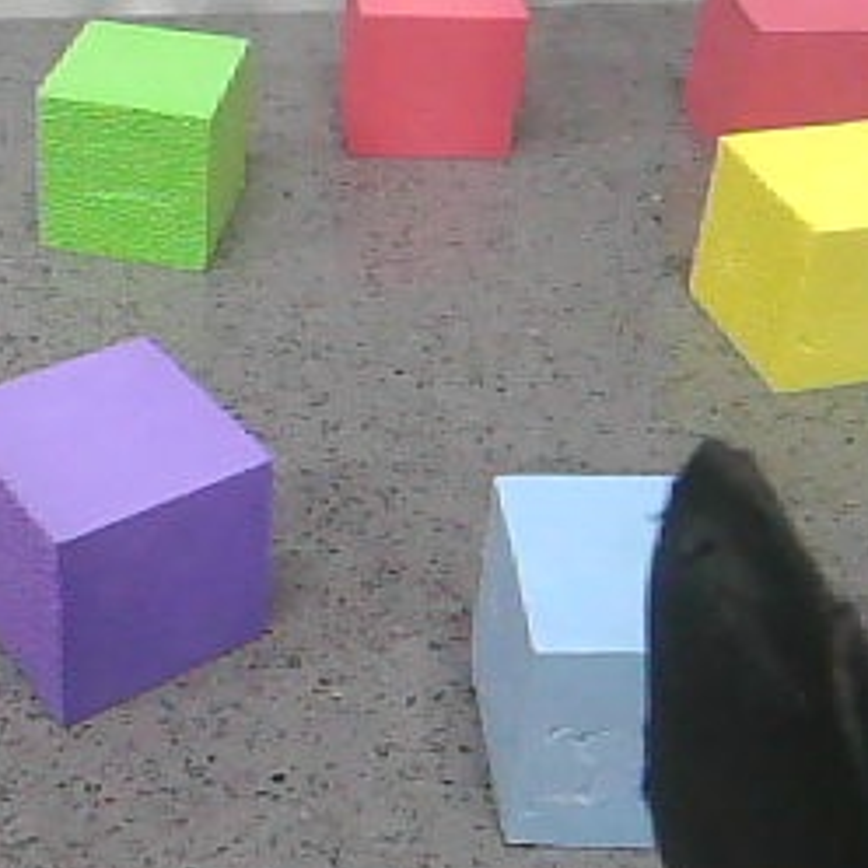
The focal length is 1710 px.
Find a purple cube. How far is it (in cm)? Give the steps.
Pixel: (106, 484)
Edges: (47, 370), (184, 669)
Apparent span = √((184 − 47)² + (669 − 370)²) = 329 px
Physical span ≈ 8.1 cm
Distance = focal length × physical span ÷ apparent span = 1710 × 8.1 ÷ 329 = 42.1 cm
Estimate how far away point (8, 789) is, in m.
0.398
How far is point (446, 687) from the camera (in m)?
0.428
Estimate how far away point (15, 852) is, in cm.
38.4
